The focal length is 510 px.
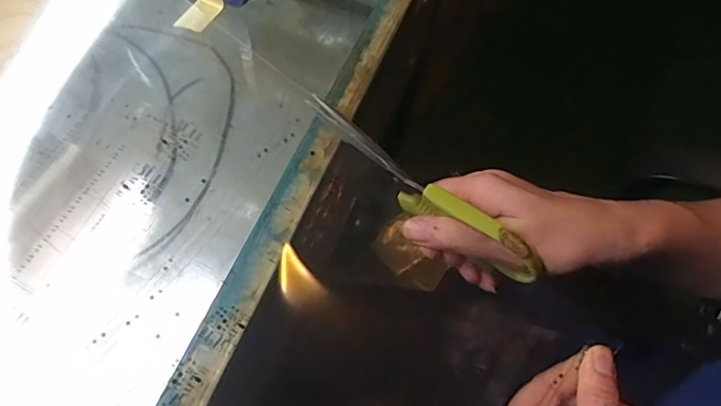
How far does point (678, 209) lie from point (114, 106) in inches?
18.79

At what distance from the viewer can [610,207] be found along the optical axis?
298 millimetres

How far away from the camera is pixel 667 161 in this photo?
142.7 cm

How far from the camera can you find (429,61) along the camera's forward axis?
1.48 metres

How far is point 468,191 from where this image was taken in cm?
30.4

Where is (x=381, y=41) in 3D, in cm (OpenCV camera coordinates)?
(1.5, -11.8, 37.4)

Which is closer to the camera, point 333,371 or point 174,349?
point 174,349

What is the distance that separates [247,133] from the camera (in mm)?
513

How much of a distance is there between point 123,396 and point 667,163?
1536 millimetres

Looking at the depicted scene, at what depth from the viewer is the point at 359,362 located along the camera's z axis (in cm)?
50.4

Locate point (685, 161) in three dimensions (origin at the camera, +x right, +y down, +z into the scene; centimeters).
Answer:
(90.7, -11.6, 142.9)

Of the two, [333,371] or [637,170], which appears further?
[637,170]

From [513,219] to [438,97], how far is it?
127.1 centimetres

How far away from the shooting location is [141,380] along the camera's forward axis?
0.25m

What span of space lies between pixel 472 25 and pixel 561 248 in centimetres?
138.7

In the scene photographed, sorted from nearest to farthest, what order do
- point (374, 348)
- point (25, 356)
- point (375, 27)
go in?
point (25, 356), point (375, 27), point (374, 348)

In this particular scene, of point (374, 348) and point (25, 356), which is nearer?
point (25, 356)

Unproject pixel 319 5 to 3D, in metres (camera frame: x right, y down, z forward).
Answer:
(-0.048, -0.234, 0.606)

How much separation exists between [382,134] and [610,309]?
1.12 meters

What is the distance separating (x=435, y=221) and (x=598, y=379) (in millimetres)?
124

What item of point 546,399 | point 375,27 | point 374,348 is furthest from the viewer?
point 374,348

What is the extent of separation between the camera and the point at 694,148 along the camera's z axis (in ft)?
4.73

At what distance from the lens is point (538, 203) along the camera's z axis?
0.29 metres
